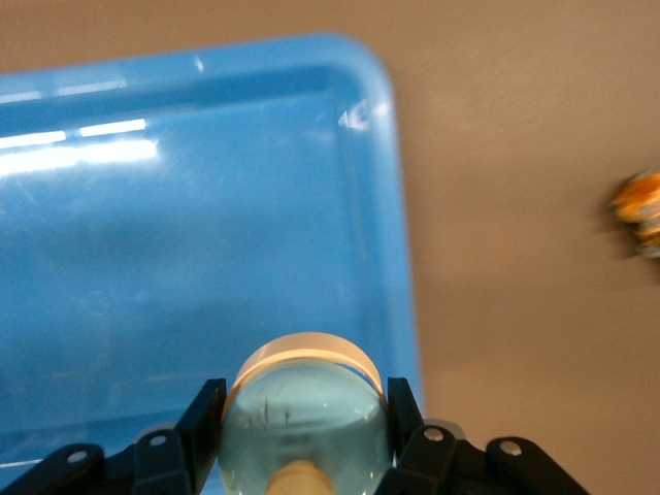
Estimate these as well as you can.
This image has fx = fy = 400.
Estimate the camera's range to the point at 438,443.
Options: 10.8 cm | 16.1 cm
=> 10.8 cm
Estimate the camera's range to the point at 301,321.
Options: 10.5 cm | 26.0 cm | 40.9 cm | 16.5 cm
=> 26.0 cm
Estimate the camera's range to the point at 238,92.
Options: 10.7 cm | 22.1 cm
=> 22.1 cm
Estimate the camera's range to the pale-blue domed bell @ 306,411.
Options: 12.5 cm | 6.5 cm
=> 12.5 cm
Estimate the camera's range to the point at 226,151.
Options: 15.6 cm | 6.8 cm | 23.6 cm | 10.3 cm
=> 23.6 cm
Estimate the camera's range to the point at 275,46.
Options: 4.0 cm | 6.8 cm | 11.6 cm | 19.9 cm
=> 19.9 cm
